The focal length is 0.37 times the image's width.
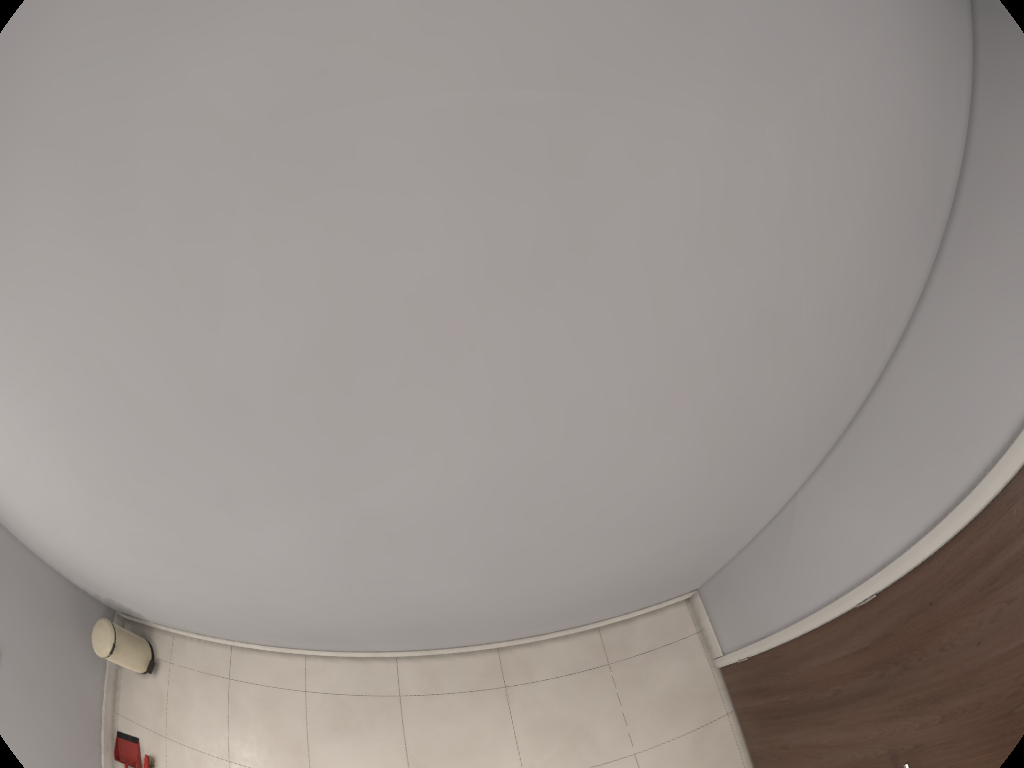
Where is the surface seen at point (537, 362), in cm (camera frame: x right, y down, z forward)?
(2.8, -2.4, 41.3)

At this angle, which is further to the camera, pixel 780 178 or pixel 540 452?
pixel 540 452

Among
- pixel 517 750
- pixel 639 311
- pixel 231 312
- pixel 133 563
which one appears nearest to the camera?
pixel 231 312

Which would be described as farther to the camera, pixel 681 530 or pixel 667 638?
pixel 667 638

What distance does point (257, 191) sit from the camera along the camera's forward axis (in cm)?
23.6

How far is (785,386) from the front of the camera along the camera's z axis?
0.547 m

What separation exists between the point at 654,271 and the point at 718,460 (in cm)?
47.7

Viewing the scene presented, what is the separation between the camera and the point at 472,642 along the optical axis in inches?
53.82

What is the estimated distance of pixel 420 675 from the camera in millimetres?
1353

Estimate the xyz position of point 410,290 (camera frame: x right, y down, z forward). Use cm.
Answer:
(-9.4, -8.6, 33.0)

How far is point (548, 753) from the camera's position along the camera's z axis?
106.4 cm

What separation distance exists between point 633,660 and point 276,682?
180.1 cm

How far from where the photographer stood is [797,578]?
912mm

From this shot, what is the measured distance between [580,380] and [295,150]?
383 mm

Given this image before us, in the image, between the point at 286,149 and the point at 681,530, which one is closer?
the point at 286,149

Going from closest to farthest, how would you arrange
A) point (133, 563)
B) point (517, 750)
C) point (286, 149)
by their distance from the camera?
point (286, 149)
point (133, 563)
point (517, 750)

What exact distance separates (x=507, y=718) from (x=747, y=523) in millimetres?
1324

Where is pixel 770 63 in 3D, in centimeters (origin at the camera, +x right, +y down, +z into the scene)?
(26.0, -32.2, 21.0)

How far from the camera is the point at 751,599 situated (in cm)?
114.6

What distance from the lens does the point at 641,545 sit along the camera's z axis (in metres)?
0.867

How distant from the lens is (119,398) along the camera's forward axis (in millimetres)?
315

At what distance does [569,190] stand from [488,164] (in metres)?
0.074

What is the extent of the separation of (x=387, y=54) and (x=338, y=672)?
84.25 inches
